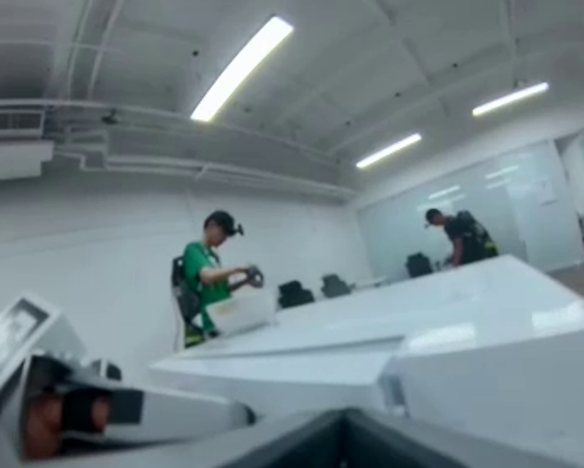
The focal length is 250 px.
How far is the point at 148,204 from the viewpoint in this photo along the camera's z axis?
3.230m

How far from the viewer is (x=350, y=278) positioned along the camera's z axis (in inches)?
208.09

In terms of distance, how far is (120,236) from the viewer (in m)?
2.860

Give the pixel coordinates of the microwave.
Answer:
(488, 344)

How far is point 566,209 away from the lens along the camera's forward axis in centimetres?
292.3

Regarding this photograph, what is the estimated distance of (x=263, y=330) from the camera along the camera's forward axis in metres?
0.312

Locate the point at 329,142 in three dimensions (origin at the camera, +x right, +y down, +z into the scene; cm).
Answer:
(73.5, -196.3, 537.0)

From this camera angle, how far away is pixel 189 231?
346.6 centimetres

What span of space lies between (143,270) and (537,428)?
11.209 feet

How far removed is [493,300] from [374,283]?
153.78 inches

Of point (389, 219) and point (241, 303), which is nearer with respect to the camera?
point (241, 303)

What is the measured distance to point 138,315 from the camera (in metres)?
2.654

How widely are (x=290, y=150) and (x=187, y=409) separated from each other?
202.17 inches

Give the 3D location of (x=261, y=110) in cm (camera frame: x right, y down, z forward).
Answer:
(-52.2, -198.9, 409.0)

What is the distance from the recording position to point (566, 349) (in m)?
0.056

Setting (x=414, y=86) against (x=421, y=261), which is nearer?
(x=414, y=86)

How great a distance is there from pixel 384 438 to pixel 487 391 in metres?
0.057

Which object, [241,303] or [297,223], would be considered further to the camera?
[297,223]
